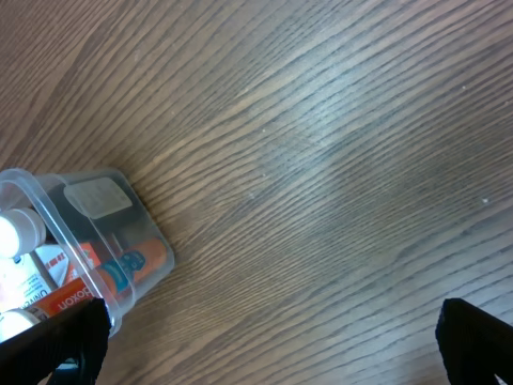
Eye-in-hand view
Is the white cap @ 13,230 located on the left relative to the gripper in this image? True or false?
=> True
How far ahead of the fingertips, along the approach axis, is the white cap @ 13,230 in mm? Answer in a sentence.
=> The remaining forward travel before the fingers are even with the white cap @ 13,230 is 111mm.
